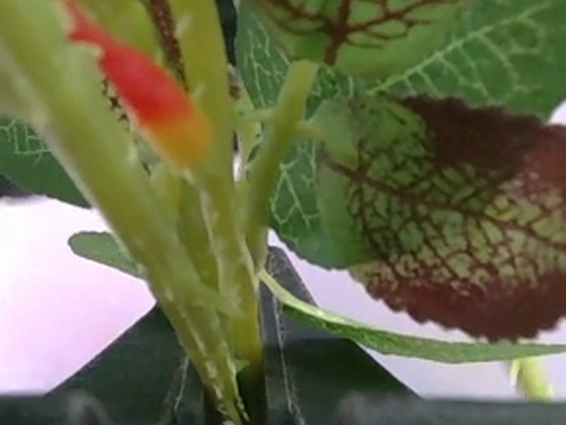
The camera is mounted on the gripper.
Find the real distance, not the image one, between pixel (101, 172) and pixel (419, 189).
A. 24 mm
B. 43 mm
B
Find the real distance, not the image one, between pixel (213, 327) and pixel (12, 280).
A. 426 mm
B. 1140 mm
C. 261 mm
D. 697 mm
D
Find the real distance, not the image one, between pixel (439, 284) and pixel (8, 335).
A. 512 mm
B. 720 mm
B
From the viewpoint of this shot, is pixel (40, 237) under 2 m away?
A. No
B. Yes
B
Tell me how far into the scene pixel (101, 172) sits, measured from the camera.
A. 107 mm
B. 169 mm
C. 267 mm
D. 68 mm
D
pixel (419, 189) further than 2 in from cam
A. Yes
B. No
A
